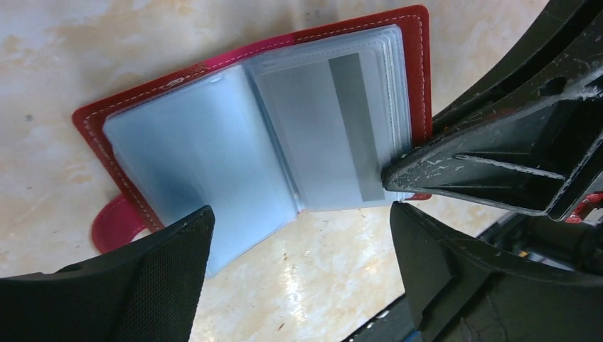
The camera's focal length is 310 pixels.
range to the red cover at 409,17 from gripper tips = 10 centimeters
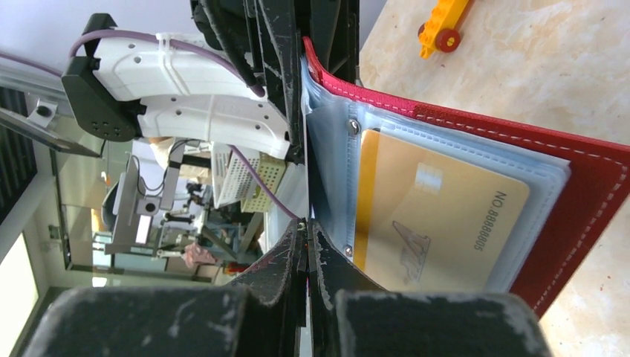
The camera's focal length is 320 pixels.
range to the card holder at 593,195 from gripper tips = 10 centimeters
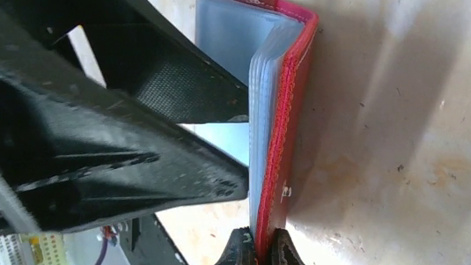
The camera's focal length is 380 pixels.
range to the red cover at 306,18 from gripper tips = 9 centimeters
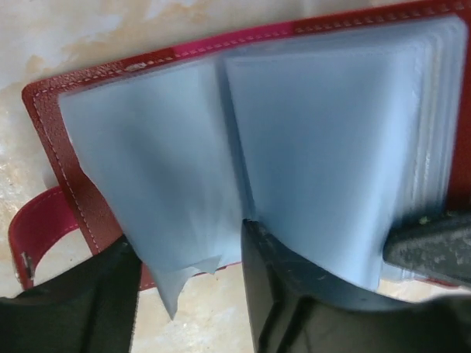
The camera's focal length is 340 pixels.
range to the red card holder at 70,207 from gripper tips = 5 centimeters
